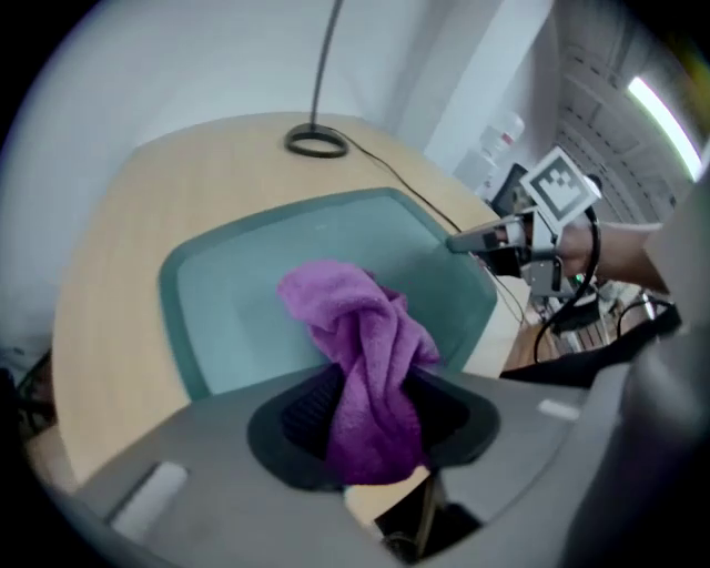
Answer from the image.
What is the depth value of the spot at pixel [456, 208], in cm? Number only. 33.7
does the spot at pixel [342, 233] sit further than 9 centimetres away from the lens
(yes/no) yes
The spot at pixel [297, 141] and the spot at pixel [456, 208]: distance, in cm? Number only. 40.3
